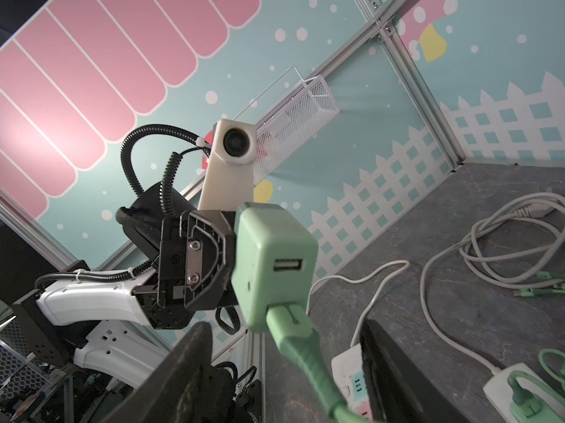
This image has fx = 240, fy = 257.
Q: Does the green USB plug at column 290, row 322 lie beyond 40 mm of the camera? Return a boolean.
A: True
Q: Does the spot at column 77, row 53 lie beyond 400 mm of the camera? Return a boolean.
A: True
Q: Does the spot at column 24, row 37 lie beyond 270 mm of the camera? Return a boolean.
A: True
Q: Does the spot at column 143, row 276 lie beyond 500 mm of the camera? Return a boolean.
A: False
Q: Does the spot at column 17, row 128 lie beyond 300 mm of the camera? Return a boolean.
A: True
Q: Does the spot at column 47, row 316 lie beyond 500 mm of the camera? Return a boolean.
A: False
